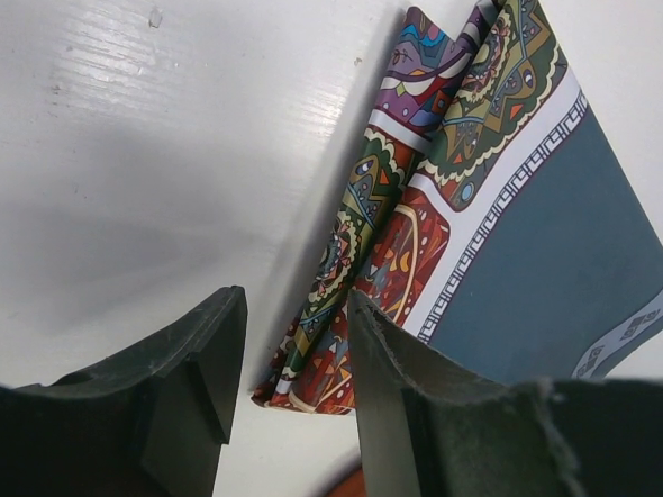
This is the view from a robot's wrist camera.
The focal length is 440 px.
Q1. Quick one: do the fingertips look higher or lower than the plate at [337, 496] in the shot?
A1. Higher

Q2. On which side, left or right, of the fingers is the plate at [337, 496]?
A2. Right

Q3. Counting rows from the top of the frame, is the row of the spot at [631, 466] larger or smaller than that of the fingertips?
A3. Larger

